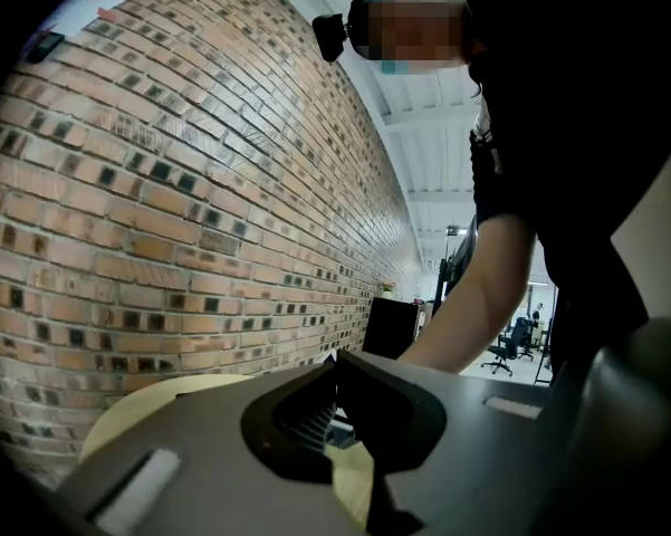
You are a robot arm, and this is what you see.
the spot at pixel (212, 371) vs the spot at pixel (387, 176) closest: The spot at pixel (212, 371)
nearer item, the spot at pixel (442, 211) vs the spot at pixel (367, 256): The spot at pixel (367, 256)
closer to camera (the spot at pixel (465, 179) vs the spot at pixel (424, 130)): The spot at pixel (424, 130)
the spot at pixel (446, 202) depth (from camera): 8 feet
3D dist the spot at pixel (446, 202) to the spot at pixel (424, 130): 4 feet
